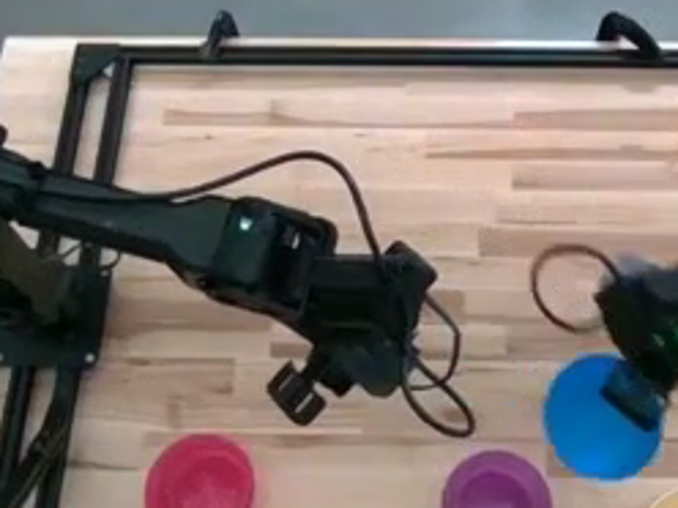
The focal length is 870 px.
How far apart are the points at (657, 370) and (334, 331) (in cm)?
28.5
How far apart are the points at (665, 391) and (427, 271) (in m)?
0.23
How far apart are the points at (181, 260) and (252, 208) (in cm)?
6.2
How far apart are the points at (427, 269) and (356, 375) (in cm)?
11.4
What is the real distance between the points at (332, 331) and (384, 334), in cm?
4.3
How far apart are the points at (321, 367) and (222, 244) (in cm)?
19.8
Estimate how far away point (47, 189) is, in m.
0.63
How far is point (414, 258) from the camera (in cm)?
77.6
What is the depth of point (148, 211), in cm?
63.4
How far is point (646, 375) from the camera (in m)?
0.75
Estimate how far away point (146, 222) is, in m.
0.63
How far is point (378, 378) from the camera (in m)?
0.71
